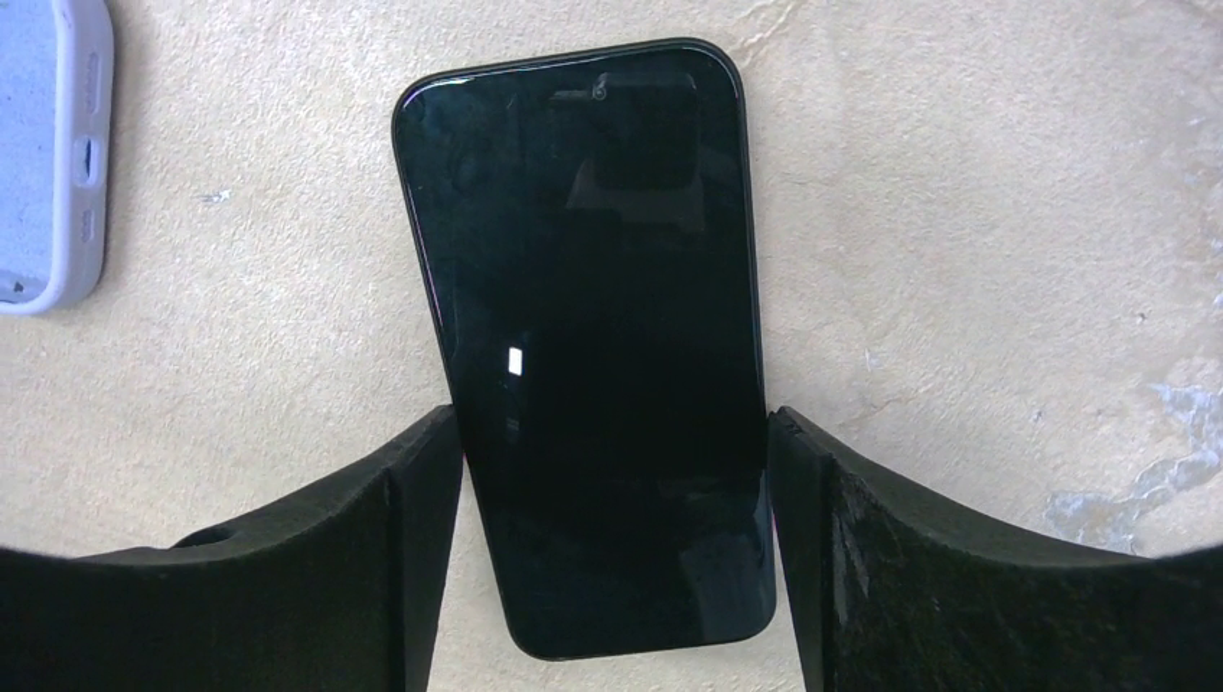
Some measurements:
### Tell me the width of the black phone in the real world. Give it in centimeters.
7.1 cm

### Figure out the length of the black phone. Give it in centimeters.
14.5 cm

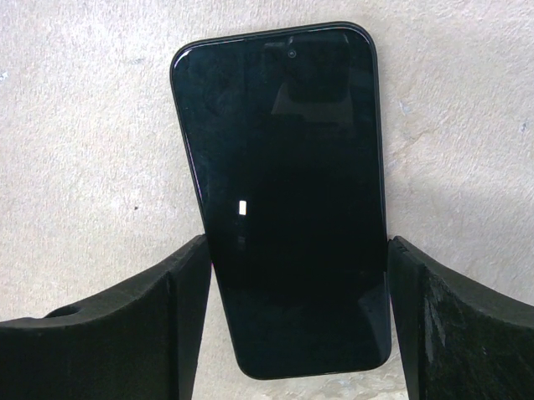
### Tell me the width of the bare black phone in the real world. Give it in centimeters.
7.1 cm

